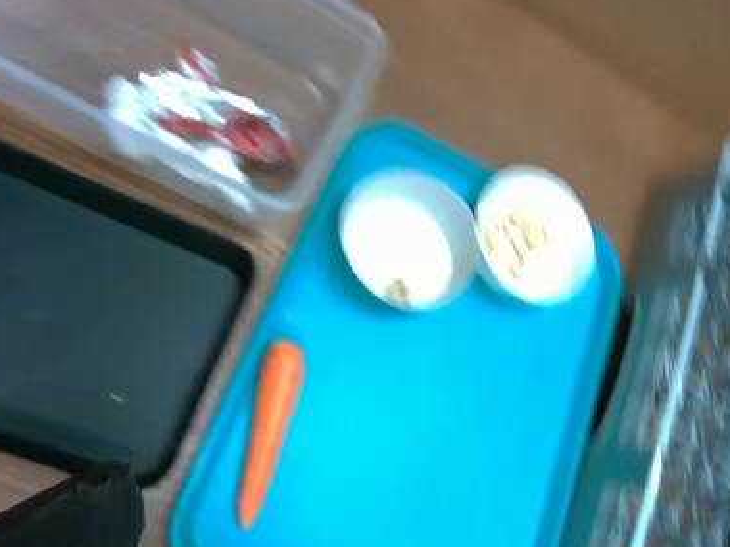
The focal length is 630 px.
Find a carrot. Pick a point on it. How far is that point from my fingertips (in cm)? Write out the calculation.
Where the fingertips would meet: pixel (432, 493), depth ≈ 9.5 cm
Carrot: pixel (285, 359), depth ≈ 47.4 cm
Forward = object depth - fingertip depth = 47.4 - 9.5 = 37.9 cm
Right of the fingertips ≈ -11.5 cm
Down from the fingertips ≈ 3.3 cm
Distance = sqrt(forward^2 + right^2 + down^2) = sqrt(37.9^2 + (-11.5)^2 + 3.3^2) = 39.7 cm
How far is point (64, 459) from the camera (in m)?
0.429
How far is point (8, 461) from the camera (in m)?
0.418
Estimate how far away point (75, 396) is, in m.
0.441
